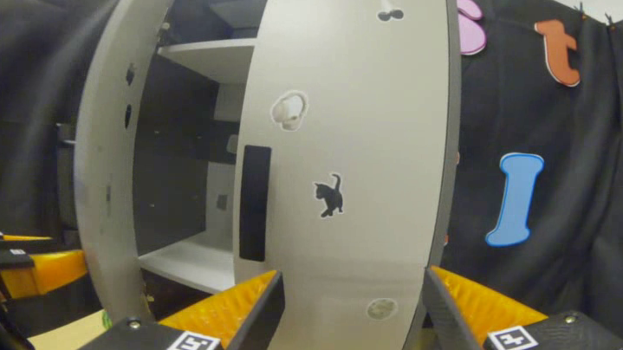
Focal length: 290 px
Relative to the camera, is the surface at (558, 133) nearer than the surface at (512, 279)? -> yep
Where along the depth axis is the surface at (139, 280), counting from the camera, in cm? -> 40.5 cm
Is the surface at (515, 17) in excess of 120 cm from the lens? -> nope
